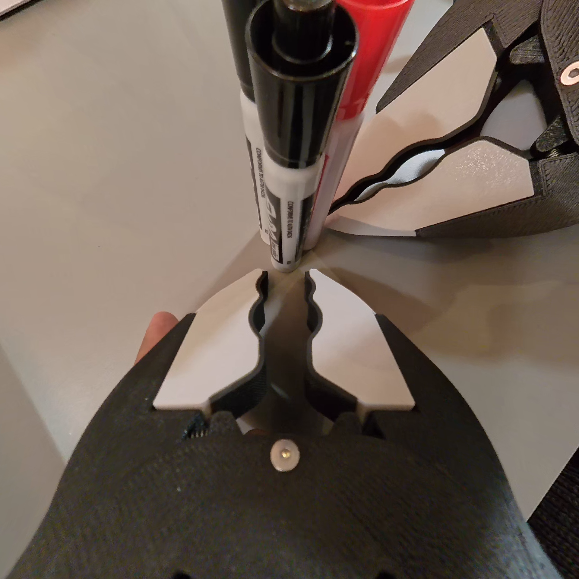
> Please tell me the depth of the desk at 109,188 as seen from the camera.
6.2 in.
> Please tell me the depth of the standing markers at 288,175 as seen from the camera.
2.5 in.
> Please tell me the depth of the glossy black cap at 291,103 as seen from the camera.
1.7 in.
> Please tell me the depth of the surface at 536,309 as seen from the camera.
6.0 in.
> Please tell me the depth of the surface at 533,207 as seen from the camera.
3.5 in.
> Please tell me the depth of the surface at 473,360 as seen from the camera.
5.7 in.
> The surface at 42,376 is how far from the camera?
5.3 in.
> How far apart are the standing markers at 288,175 and the glossy black cap at 291,103 in real space, point to point?
0.8 in.
